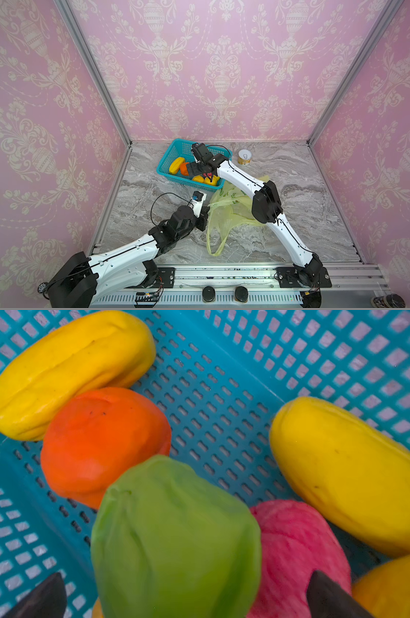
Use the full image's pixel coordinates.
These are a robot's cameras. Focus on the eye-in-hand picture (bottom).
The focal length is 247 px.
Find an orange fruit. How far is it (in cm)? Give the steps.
Position in the image: (104, 444)
Opposite edges: (48, 482), (151, 402)
Apparent size = sqrt((151 - 48)^2 + (482 - 402)^2) = 130 px
True size ≈ 7.2 cm
Depth = focal length * true size / apparent size = 247 * 7.2 / 130 = 13.7 cm
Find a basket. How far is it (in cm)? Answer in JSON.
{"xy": [325, 326], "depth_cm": 13.4}
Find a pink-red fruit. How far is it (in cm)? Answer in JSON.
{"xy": [295, 558], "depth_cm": 11.7}
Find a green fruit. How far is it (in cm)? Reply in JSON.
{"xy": [173, 554], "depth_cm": 8.0}
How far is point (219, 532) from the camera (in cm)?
8.4
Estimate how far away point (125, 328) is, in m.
0.173
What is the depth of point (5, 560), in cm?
14.9
